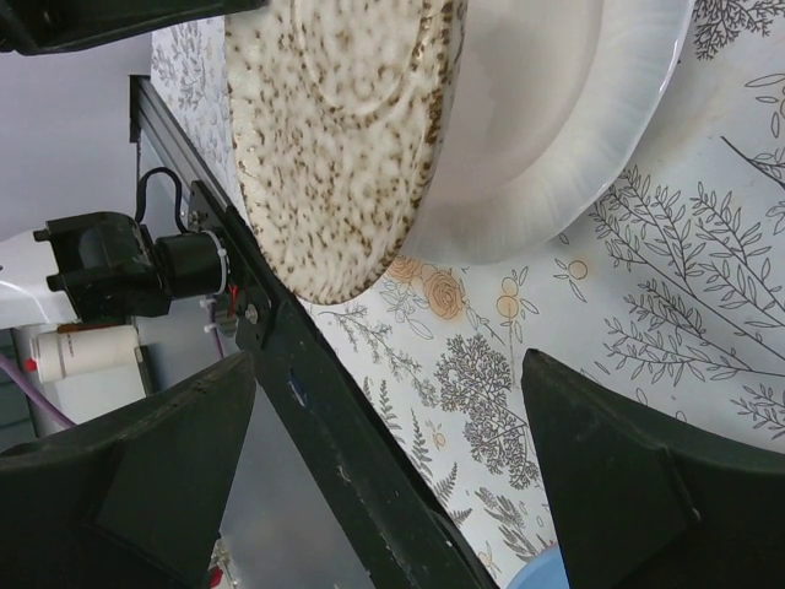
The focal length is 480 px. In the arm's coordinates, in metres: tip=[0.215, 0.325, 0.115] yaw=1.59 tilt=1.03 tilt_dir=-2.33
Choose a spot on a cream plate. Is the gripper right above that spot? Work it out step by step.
Cream plate: at (566, 79)
Going straight down, the gripper lands at: (563, 310)
Error right in the image ≈ -0.004 m
Error up in the image ≈ 0.095 m
Image right, in the arm's axes = (cos(yaw), sin(yaw)) = (cos(1.59), sin(1.59)) = (-0.019, 1.000)
Image up, in the arm's axes = (-sin(yaw), cos(yaw)) = (-1.000, -0.019)
Move = error right × image right + error up × image up = -0.004 × (-0.019, 1.000) + 0.095 × (-1.000, -0.019) = (-0.095, -0.006) m
New position = tip + move = (0.215, 0.325) + (-0.095, -0.006) = (0.120, 0.319) m
Length of the move = √((-0.095)² + (-0.006)²) = 0.095 m
Lined up (within 0.02 m)? 0.095 ≥ 0.02, so no
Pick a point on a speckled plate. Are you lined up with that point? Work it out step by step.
Speckled plate: at (341, 85)
Going straight down, the gripper lands at: (563, 310)
Error right in the image ≈ -0.027 m
Error up in the image ≈ 0.085 m
Image right, in the arm's axes = (cos(yaw), sin(yaw)) = (cos(1.59), sin(1.59)) = (-0.019, 1.000)
Image up, in the arm's axes = (-sin(yaw), cos(yaw)) = (-1.000, -0.019)
Move = error right × image right + error up × image up = -0.027 × (-0.019, 1.000) + 0.085 × (-1.000, -0.019) = (-0.084, -0.029) m
New position = tip + move = (0.215, 0.325) + (-0.084, -0.029) = (0.131, 0.296) m
Length of the move = √((-0.084)² + (-0.029)²) = 0.089 m
Lined up (within 0.02 m)? 0.089 ≥ 0.02, so no
